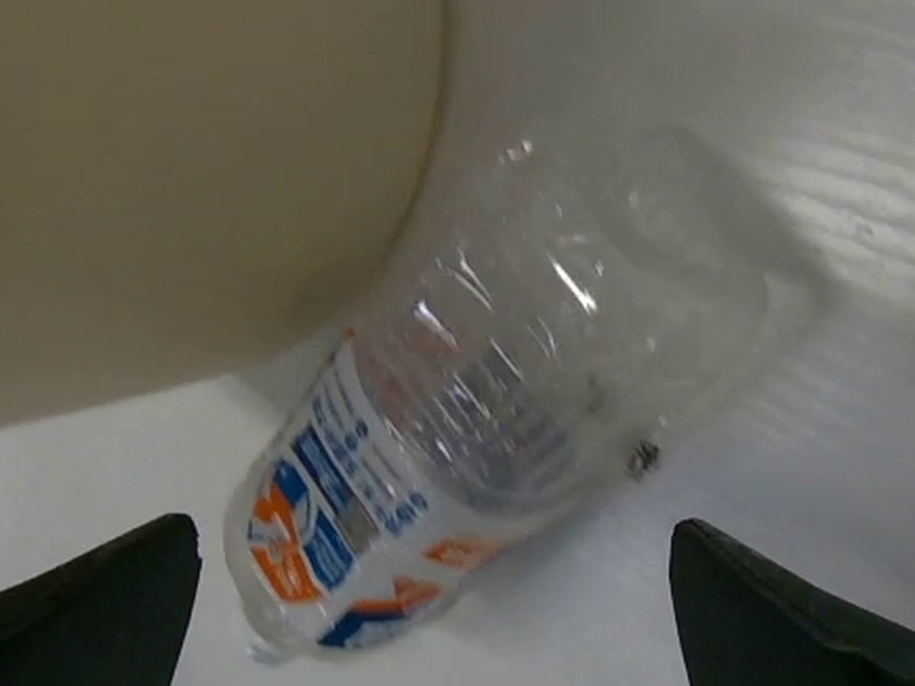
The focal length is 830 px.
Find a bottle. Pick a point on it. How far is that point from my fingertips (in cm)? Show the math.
Where the fingertips would meet: pixel (430, 536), depth ≈ 14.9 cm
Bottle: pixel (562, 304), depth ≈ 21.1 cm
Forward = object depth − fingertip depth = 21.1 − 14.9 = 6.2 cm
Right of the fingertips ≈ 3.1 cm
Down from the fingertips ≈ -5.1 cm
Total distance = √(forward² + right² + down²) = √(6.2² + 3.1² + (-5.1)²) = 8.6 cm
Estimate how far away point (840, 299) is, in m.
0.18
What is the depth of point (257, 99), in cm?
18.0
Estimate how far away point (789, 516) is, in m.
0.20
